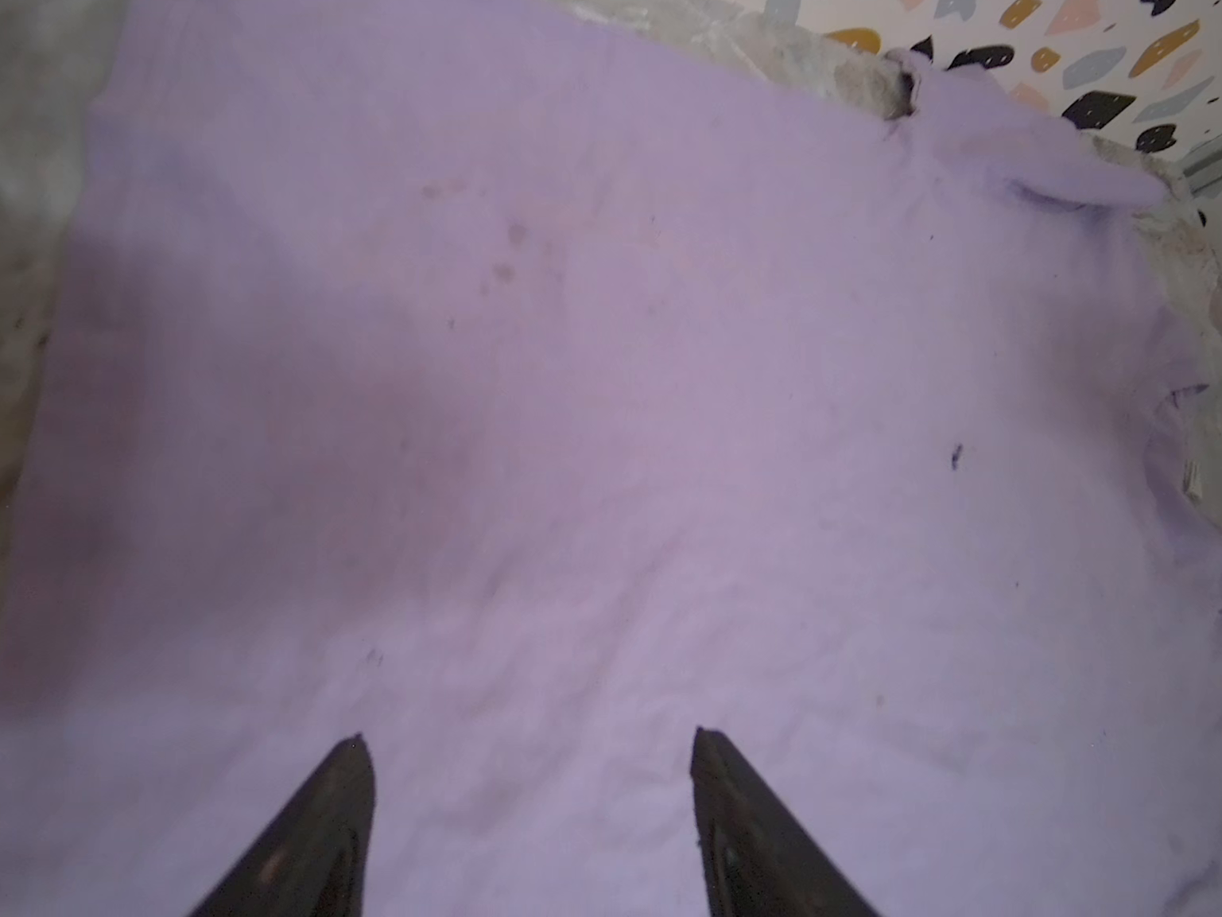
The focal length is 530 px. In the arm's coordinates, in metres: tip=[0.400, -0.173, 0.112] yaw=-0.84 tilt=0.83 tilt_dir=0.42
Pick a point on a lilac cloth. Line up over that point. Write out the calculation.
Lilac cloth: at (607, 398)
Spot straight below the gripper: (439, 716)
Gap right in the image: about 0.067 m
Gap up in the image: about 0.118 m
Image right, in the arm's axes = (cos(yaw), sin(yaw)) = (cos(-0.84), sin(-0.84)) = (0.667, -0.745)
Image up, in the arm's axes = (-sin(yaw), cos(yaw)) = (0.745, 0.667)
Move = gap right * image right + gap up * image up = 0.067 * (0.667, -0.745) + 0.118 * (0.745, 0.667) = (0.133, 0.029) m
New position = tip + move = (0.400, -0.173) + (0.133, 0.029) = (0.533, -0.144) m
Distance to move = sqrt(0.133^2 + 0.029^2) = 0.136 m
Lined up before the move (within 0.02 m)? 0.136 >= 0.02, so no
